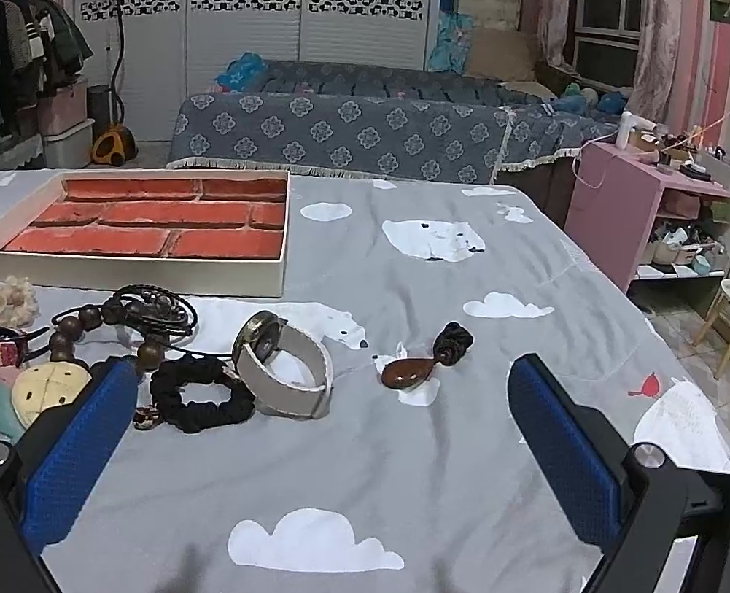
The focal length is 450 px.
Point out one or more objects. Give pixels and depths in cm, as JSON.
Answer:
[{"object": "black scrunchie", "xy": [203, 394], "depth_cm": 27.0}, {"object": "plush turtle clip", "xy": [49, 387], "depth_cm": 20.1}, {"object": "shallow tray", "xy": [122, 272], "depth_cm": 34.3}, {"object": "brown pendant", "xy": [410, 370], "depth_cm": 30.2}, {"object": "white-strap watch", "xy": [286, 365], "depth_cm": 30.4}, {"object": "pink shelf", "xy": [662, 216], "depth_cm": 148.2}]

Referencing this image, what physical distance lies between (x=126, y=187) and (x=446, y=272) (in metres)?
0.426

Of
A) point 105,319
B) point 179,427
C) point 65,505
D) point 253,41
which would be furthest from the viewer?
point 253,41

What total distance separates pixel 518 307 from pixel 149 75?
3649mm

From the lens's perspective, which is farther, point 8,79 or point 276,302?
point 8,79

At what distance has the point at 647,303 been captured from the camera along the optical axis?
6.041ft

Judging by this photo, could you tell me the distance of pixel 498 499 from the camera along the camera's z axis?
0.221 m

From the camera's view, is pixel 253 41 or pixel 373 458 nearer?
pixel 373 458

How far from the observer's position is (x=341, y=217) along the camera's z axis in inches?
20.23

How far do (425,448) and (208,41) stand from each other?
3.612 meters

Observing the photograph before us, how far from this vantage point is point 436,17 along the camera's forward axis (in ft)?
10.040

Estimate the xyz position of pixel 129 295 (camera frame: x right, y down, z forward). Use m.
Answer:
(-0.185, 0.004, 0.322)

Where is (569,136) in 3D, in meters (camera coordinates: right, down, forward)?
(0.887, -0.647, 1.693)

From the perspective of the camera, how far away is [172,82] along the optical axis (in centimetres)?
305.7

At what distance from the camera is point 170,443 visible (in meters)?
0.231

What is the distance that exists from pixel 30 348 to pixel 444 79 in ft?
10.986

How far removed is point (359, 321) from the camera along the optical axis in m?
0.353

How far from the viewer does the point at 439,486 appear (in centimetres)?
22.7
